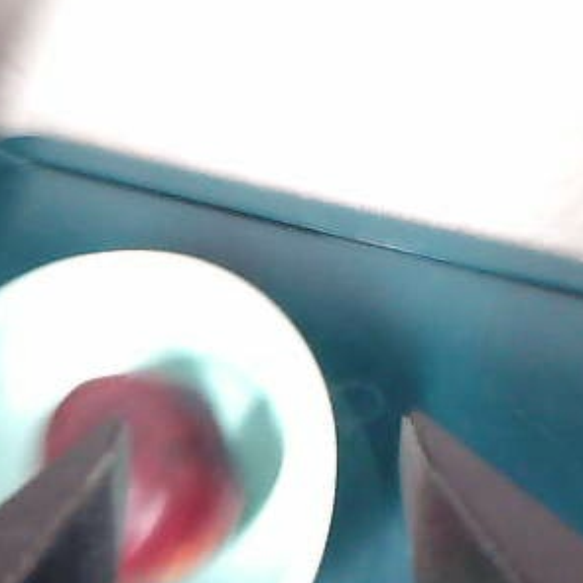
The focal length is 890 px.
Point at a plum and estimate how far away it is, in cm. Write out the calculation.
Location: (186, 503)
Edges: (99, 379), (197, 563)
Span in pixels = √((197 − 99)² + (563 − 379)²) = 208 px
Real span ≈ 5.7 cm
Depth = focal length × real span / span in pixels = 890 × 5.7 / 208 = 24.4 cm
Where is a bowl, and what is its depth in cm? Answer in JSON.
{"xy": [129, 310], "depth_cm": 27.4}
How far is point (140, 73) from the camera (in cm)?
35.4
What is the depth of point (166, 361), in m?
0.281
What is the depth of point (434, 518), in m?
0.103
